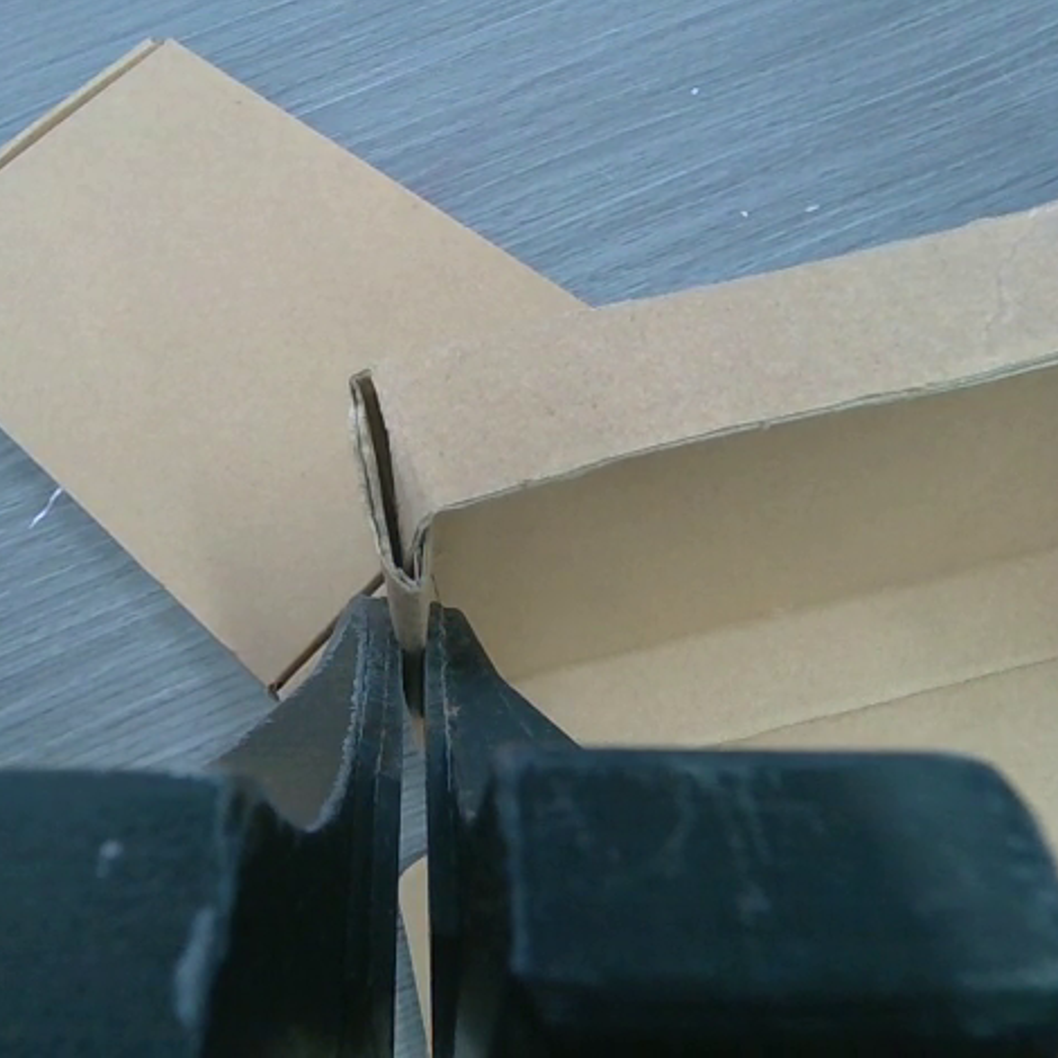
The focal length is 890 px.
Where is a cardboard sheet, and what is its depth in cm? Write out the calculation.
Location: (156, 287)
Opposite edges: (59, 478), (363, 164)
Size in the image = sqrt((363 - 59)^2 + (478 - 164)^2) = 437 px
Real size ≈ 12.9 cm
Depth = focal length * real size / size in the image = 890 * 12.9 / 437 = 26.3 cm
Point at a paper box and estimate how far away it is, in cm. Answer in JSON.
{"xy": [827, 505], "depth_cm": 18.4}
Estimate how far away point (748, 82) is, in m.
0.310
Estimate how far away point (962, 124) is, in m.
0.294
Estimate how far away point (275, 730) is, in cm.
9.3
